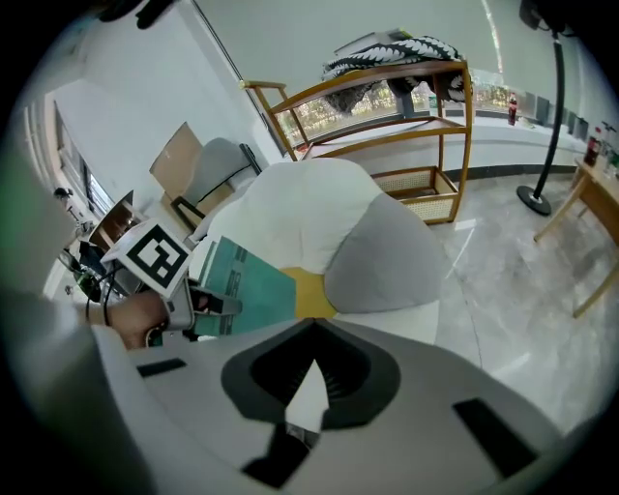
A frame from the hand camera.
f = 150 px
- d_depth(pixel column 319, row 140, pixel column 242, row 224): 14 cm
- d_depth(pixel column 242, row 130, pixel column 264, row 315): 36 cm
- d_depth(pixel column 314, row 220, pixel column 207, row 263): 22 cm
